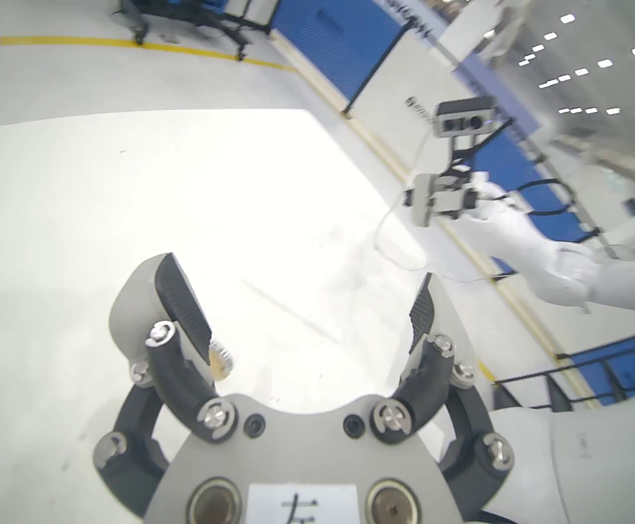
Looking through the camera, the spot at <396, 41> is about 241 cm away.
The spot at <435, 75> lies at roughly 240 cm from the camera.
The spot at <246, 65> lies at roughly 220 cm from the camera.
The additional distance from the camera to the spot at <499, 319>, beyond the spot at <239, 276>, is 254 cm.
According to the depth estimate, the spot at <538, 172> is 242 cm from the camera.
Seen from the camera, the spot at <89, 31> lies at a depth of 129 cm.
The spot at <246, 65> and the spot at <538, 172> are 324 cm apart.
